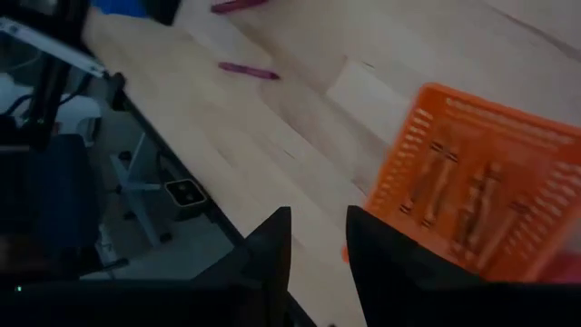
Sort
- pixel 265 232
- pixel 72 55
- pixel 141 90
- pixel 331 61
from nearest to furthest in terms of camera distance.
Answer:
pixel 265 232, pixel 331 61, pixel 141 90, pixel 72 55

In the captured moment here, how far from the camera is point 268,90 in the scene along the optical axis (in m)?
0.34

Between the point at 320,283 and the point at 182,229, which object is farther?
the point at 182,229

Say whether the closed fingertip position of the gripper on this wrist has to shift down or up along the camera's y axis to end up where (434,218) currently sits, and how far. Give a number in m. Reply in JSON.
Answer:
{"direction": "down", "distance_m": 0.027}

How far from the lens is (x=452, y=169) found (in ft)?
0.80

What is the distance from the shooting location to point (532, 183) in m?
0.22

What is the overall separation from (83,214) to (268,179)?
124.5 cm

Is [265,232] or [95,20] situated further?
[95,20]

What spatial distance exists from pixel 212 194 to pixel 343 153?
19.2cm

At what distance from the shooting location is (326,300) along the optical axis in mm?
316

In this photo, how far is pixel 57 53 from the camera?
1.625ft

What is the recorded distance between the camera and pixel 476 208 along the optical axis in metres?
0.24

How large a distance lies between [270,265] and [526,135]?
0.737 feet

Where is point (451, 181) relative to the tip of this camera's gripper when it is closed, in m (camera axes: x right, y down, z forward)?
(0.122, -0.005, 0.136)

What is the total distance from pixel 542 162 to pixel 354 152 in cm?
14.5

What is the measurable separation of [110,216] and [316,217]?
2192 mm

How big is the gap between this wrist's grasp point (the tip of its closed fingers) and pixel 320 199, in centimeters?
20.7

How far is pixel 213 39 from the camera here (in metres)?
0.38

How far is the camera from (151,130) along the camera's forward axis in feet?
1.50

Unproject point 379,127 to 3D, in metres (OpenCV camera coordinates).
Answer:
(0.082, -0.035, 0.278)

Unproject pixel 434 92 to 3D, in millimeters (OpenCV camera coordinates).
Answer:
(98, -51, 204)

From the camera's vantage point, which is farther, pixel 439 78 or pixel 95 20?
pixel 95 20

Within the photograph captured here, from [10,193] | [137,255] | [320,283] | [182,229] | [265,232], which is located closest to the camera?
[265,232]

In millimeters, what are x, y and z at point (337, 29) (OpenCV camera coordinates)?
(44, -135, 294)

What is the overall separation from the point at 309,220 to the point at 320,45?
184 millimetres

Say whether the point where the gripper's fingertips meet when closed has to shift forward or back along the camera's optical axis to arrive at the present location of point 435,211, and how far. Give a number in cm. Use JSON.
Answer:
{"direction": "forward", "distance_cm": 14.3}

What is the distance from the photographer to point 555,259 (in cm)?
21.6
